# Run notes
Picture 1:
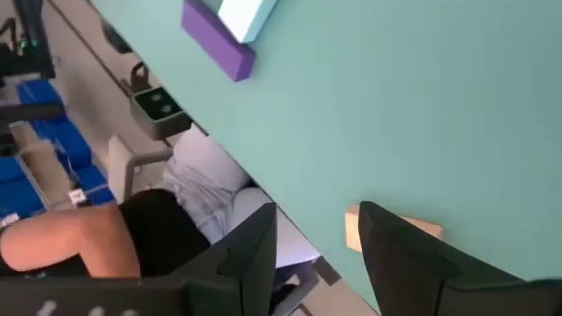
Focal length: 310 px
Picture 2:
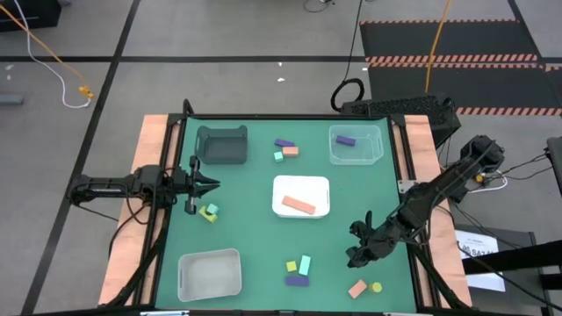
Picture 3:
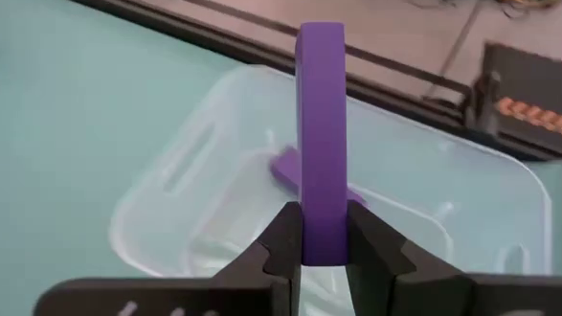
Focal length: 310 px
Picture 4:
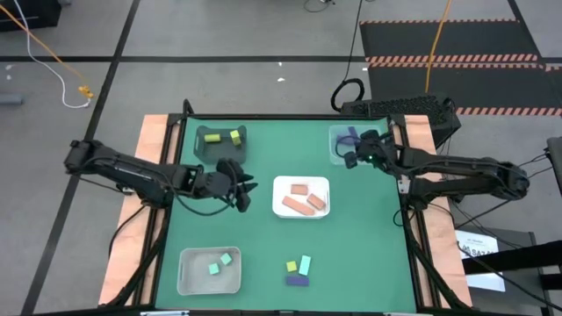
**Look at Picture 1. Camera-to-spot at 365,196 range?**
21.5 cm

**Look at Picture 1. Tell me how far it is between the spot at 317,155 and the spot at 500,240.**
12.3 cm

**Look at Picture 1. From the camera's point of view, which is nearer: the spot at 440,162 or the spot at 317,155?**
the spot at 440,162

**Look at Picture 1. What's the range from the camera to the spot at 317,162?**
23.4 cm

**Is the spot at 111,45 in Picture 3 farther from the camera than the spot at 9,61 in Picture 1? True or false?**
false

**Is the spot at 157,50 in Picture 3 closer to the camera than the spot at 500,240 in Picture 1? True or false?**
false

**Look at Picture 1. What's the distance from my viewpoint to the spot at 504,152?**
14.6 cm

